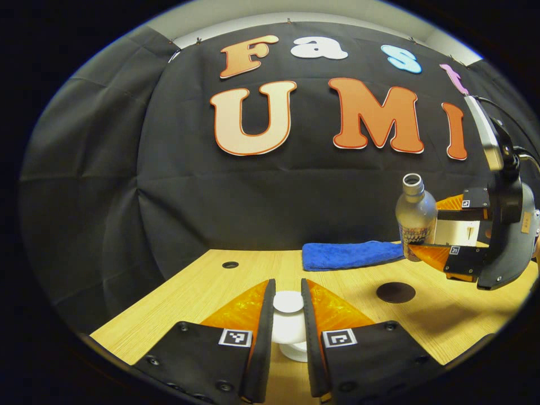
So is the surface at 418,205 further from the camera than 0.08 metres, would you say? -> Yes
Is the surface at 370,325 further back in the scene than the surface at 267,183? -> No
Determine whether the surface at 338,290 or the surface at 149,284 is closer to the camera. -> The surface at 338,290
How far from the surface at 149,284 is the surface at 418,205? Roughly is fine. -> About 0.86 metres
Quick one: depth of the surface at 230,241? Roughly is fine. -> About 0.67 metres
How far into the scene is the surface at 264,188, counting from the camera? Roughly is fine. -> About 0.62 metres
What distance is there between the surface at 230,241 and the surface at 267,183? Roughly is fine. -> About 0.29 metres
